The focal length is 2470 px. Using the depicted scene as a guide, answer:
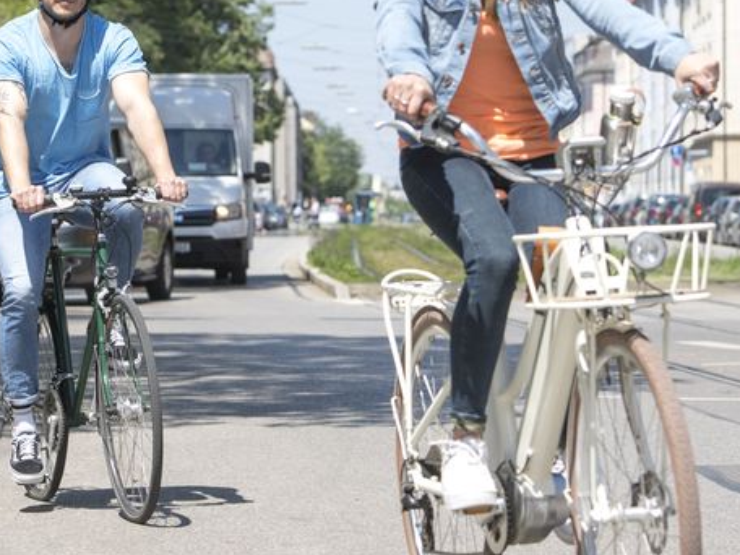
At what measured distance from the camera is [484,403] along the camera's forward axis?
19.4ft

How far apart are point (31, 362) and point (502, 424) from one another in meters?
3.32

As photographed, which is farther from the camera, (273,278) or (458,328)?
(273,278)

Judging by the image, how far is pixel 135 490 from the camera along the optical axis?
8443 mm

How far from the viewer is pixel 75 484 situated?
9717mm

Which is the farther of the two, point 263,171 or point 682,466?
point 263,171

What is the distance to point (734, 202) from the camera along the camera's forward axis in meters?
69.6

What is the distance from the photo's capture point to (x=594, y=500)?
5.38m

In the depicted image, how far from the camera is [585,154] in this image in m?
5.49

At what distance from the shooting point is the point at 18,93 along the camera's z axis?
8403 mm

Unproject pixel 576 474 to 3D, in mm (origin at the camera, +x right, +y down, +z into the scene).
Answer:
(455, 433, 5463)

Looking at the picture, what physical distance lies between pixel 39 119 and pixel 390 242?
143ft

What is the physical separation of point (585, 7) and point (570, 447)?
1047 mm

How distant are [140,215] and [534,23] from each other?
290 centimetres

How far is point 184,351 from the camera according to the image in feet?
58.7

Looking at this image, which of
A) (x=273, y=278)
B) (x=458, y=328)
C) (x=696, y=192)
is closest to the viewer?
(x=458, y=328)

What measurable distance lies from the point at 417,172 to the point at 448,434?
0.70 meters

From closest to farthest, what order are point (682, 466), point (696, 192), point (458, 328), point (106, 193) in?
1. point (682, 466)
2. point (458, 328)
3. point (106, 193)
4. point (696, 192)

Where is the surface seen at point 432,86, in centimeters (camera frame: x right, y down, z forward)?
(14, -44, 571)

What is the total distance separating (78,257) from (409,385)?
2.64 m

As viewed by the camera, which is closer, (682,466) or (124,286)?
(682,466)

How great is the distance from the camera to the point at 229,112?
116ft

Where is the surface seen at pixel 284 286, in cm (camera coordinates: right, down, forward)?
(-117, 12, 3393)
